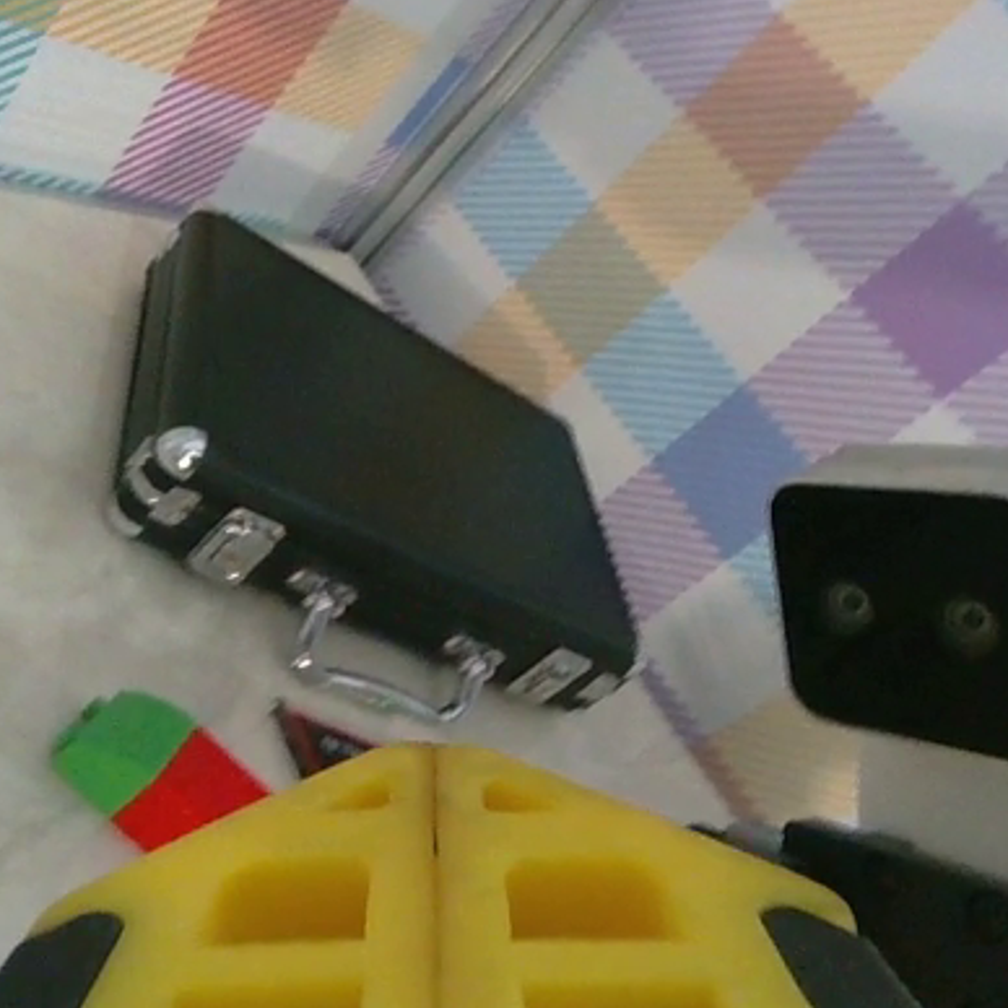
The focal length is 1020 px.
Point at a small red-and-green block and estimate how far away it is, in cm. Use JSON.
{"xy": [138, 759], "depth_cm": 34.5}
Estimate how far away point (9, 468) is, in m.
0.434
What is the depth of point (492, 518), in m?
0.543
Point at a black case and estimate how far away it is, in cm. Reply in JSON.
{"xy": [323, 461], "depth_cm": 47.2}
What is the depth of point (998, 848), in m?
0.159
